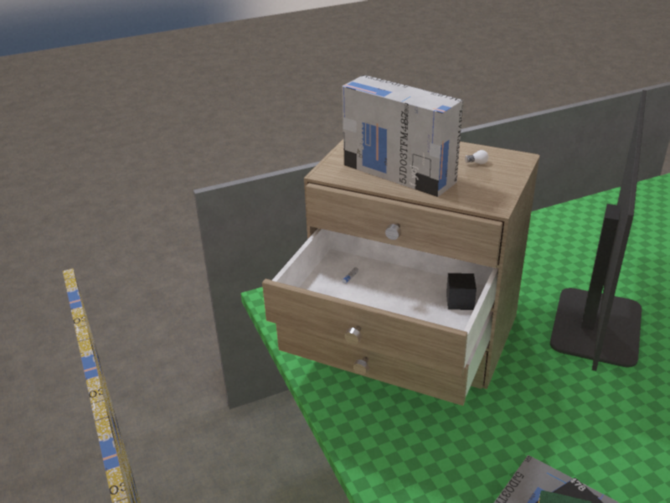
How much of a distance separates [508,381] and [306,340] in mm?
411

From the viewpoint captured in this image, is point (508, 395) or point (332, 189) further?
point (508, 395)

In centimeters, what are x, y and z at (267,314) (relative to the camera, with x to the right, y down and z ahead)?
(-11.7, 11.0, 124.4)

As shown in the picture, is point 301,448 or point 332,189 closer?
point 332,189

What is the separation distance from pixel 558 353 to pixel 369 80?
26.22 inches

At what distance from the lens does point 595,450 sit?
1.245 meters

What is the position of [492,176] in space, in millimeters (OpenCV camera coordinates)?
(281, -133, 1275)

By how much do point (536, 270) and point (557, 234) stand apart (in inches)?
6.88

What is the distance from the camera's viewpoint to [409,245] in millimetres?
1254

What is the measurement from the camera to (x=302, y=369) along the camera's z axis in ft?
4.701

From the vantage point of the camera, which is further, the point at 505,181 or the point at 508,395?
the point at 508,395

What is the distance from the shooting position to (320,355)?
1288 millimetres

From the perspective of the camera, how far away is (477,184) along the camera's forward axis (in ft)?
4.107

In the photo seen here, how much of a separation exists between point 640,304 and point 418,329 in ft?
2.265

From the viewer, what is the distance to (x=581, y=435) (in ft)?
4.177

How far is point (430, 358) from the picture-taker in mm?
1135

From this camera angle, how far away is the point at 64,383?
2388 millimetres

